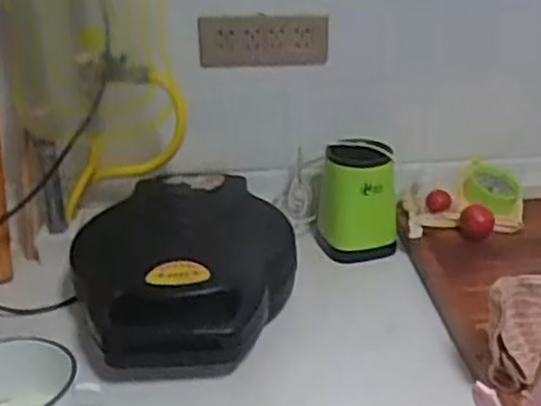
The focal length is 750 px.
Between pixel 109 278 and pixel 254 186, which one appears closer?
pixel 109 278

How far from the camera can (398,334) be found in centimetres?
100.9

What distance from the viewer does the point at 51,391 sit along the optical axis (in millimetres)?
870

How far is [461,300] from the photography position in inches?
41.59

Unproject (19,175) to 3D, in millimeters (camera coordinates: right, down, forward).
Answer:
(-378, -41, 1150)

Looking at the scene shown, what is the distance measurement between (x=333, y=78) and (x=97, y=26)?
1.314 feet

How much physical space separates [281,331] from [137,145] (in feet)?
1.223

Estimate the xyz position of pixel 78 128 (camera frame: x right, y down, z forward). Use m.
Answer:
(-0.281, -0.110, 1.112)

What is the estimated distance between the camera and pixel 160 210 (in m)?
1.057

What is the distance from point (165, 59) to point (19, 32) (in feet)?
0.662

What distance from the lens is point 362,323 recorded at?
101.7 centimetres

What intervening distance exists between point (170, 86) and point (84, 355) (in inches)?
15.52

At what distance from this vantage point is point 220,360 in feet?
2.981

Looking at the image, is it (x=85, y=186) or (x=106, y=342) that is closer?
(x=106, y=342)

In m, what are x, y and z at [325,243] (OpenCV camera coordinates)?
(0.090, 0.065, 1.212)

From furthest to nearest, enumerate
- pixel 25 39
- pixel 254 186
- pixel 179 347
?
pixel 254 186 → pixel 25 39 → pixel 179 347

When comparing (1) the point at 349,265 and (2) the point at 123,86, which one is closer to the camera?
(2) the point at 123,86

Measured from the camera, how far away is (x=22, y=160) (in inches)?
44.69

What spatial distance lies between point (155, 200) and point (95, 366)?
25.2cm

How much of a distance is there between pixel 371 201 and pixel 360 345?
26.5 cm

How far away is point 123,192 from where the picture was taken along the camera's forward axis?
47.19 inches

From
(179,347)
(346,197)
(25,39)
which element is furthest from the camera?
(346,197)

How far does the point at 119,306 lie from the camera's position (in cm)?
92.6
